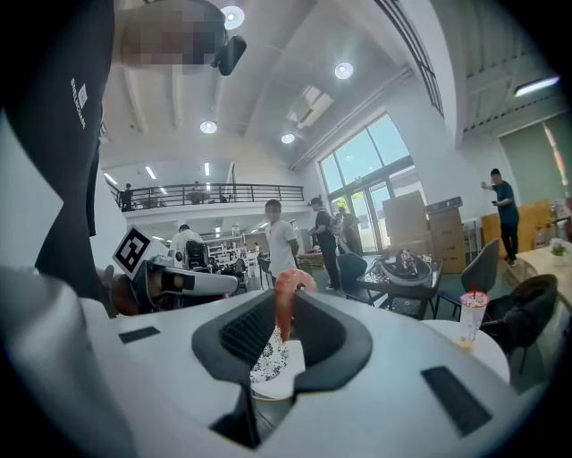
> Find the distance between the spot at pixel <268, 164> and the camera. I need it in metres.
Measured from the camera, the spot at pixel <268, 164> is 5.809 m away.
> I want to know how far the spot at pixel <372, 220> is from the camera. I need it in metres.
The camera is separated from the spot at pixel <372, 220> by 4.163 m.
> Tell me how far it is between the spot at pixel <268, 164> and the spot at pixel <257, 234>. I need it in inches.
The vector from the spot at pixel <268, 164> to the spot at pixel <257, 234> has a length of 129.2 in.
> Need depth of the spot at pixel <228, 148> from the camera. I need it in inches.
In this image, the depth of the spot at pixel <228, 148> is roughly 191.5 in.
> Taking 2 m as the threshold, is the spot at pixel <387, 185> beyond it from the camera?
yes
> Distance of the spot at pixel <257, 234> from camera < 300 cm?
no
